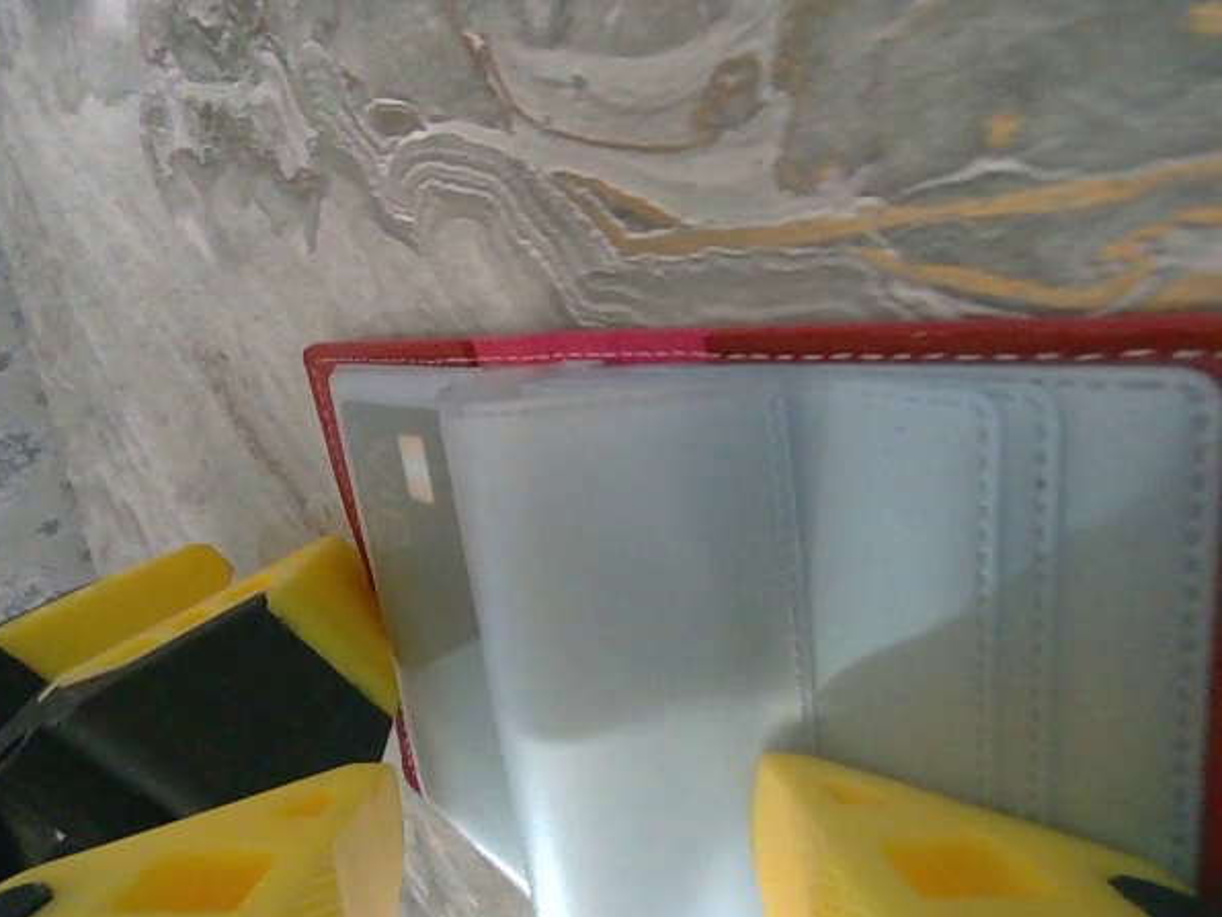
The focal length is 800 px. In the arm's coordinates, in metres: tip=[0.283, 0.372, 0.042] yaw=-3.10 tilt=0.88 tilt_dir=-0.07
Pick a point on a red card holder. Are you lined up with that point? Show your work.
Red card holder: pixel (1136, 339)
Spot straight below the gripper: (631, 764)
Error right in the picture: about 0.038 m
Error up in the picture: about 0.054 m
Picture right, in the arm's axes = (cos(yaw), sin(yaw)) = (cos(-3.10), sin(-3.10)) = (-0.999, -0.042)
Picture up, in the arm's axes = (-sin(yaw), cos(yaw)) = (0.042, -0.999)
Move = error right * picture right + error up * picture up = 0.038 * (-0.999, -0.042) + 0.054 * (0.042, -0.999) = (-0.036, -0.056) m
Goal = tip + move = (0.283, 0.372) + (-0.036, -0.056) = (0.247, 0.316) m
Distance to move = sqrt((-0.036)^2 + (-0.056)^2) = 0.067 m
Lined up (within 0.02 m)? 0.067 >= 0.02, so no
